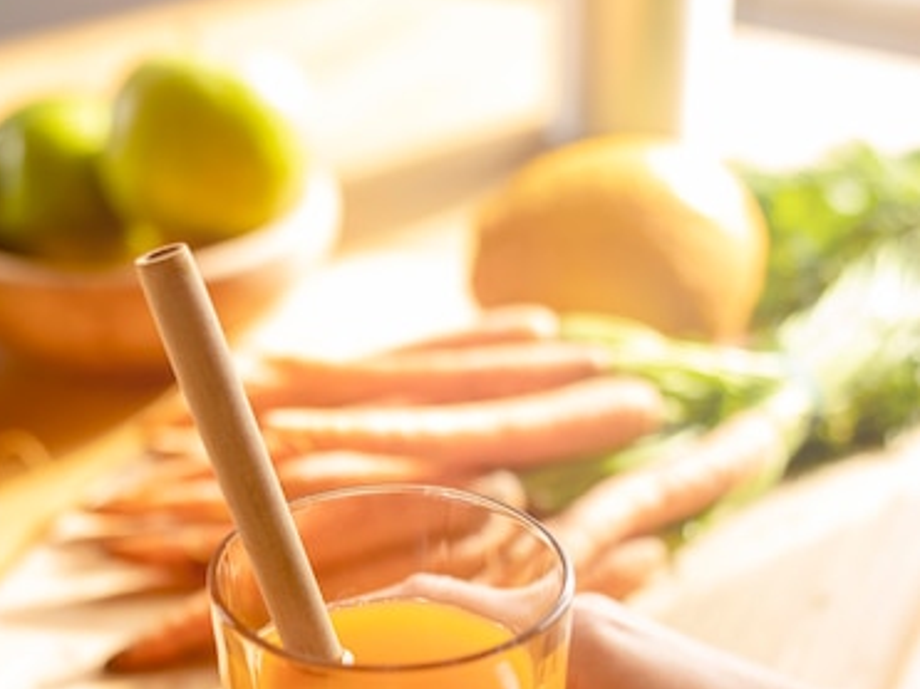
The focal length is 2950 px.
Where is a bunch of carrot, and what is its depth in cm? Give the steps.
Position in the image: (452, 437)
Edges: (65, 526), (784, 412)
Size in the image = √((784 - 65)² + (526 - 412)²) = 728 px
Physical size ≈ 25.9 cm
Distance from the camera = focal length × physical size / size in the image = 2950 × 25.9 / 728 = 105.0 cm
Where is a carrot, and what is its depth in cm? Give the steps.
Position in the image: (487, 427)
Edges: (274, 437), (660, 417)
Size in the image = √((660 - 274)² + (437 - 417)²) = 387 px
Physical size ≈ 13.7 cm
Distance from the camera = focal length × physical size / size in the image = 2950 × 13.7 / 387 = 104.4 cm
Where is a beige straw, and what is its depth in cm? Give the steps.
Position in the image: (236, 452)
Edges: (157, 249), (326, 660)
Size in the image = √((326 - 157)² + (660 - 249)²) = 444 px
Physical size ≈ 11.3 cm
Distance from the camera = focal length × physical size / size in the image = 2950 × 11.3 / 444 = 75.1 cm
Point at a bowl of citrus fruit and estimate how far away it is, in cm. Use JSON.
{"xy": [127, 206], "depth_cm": 115.3}
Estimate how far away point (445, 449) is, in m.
1.04
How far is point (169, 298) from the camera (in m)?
0.73
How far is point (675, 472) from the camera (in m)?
1.03
